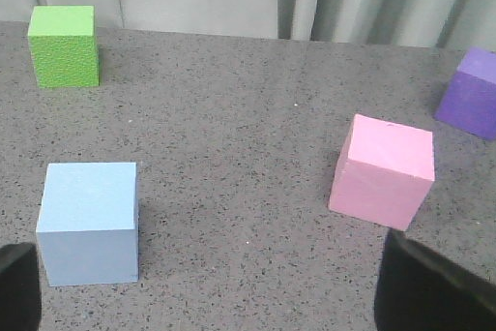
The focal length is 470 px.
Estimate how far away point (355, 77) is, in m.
0.548
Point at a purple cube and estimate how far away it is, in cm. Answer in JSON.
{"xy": [479, 101], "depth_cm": 46.3}
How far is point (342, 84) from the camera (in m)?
0.537
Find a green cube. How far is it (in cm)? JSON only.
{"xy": [62, 30], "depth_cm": 46.4}
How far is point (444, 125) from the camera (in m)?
0.493
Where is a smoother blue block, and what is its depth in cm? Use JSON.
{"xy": [87, 224], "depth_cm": 29.4}
